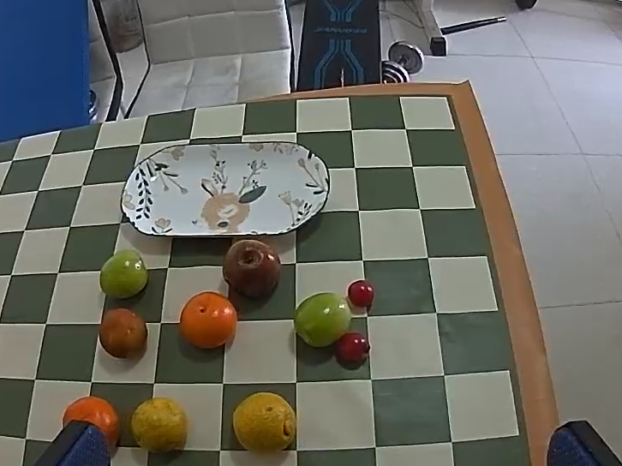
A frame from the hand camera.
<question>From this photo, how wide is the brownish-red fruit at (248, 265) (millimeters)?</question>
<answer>63 millimeters</answer>
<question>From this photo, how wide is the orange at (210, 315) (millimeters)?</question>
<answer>62 millimeters</answer>
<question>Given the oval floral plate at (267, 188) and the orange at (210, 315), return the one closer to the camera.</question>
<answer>the orange</answer>
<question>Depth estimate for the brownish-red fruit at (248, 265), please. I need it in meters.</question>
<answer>0.578 meters</answer>
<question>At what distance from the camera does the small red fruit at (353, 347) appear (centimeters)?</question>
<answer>56.0 centimeters</answer>
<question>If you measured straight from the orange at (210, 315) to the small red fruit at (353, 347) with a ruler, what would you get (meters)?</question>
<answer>0.157 meters</answer>
